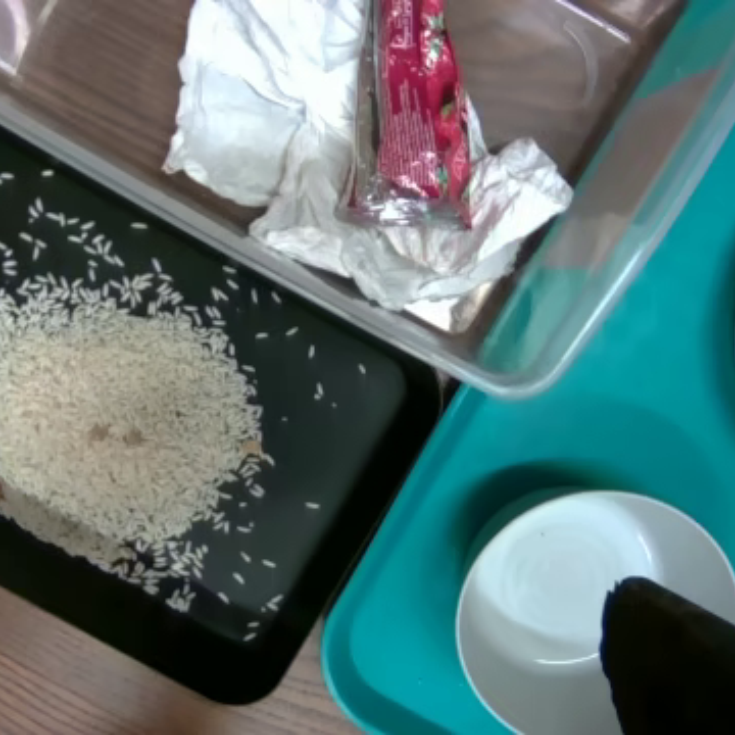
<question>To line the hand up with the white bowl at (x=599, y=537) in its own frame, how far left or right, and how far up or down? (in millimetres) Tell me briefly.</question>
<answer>You'd move 151 mm right and 143 mm down.</answer>
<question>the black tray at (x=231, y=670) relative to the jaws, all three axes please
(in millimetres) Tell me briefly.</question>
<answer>About 29 mm left, 207 mm down and 158 mm forward.</answer>
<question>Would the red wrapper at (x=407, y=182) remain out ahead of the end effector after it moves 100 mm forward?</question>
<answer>yes</answer>
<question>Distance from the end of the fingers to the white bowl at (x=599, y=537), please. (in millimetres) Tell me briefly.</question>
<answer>I'd put it at 277 mm.</answer>
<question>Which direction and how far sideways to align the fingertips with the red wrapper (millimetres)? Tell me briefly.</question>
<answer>From here, 45 mm right.</answer>
